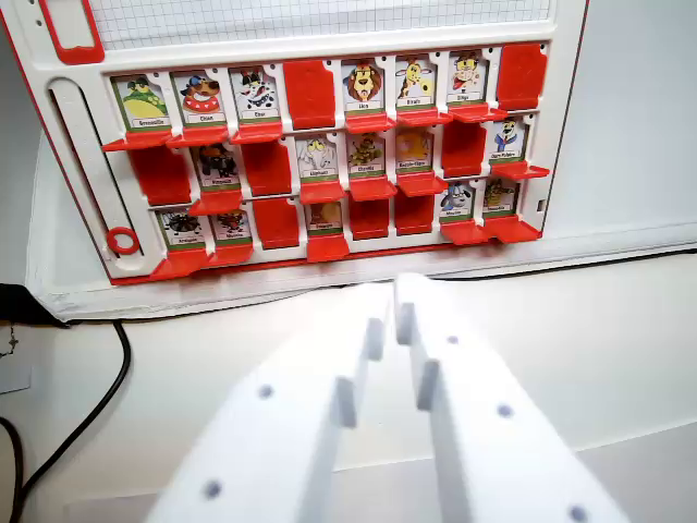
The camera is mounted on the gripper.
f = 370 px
farther object (pixel (412,270) | pixel (359,28)):
pixel (412,270)
camera range to pixel (215,226):
258 mm
farther object (pixel (566,110) | pixel (525,328)):
pixel (525,328)
camera depth of pixel (464,267):
287 mm
